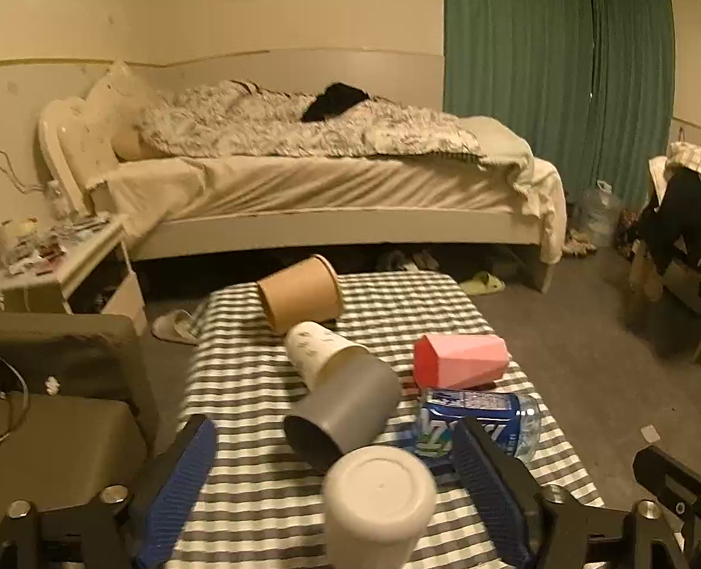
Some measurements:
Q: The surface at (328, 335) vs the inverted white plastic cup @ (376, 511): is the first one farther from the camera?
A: yes
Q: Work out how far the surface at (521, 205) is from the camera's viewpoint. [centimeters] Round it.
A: 138
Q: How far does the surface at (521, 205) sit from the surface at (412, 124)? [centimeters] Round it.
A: 60
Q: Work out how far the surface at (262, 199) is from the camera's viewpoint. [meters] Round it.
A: 1.26
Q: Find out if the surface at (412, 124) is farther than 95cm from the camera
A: yes
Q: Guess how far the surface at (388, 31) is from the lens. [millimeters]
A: 2230
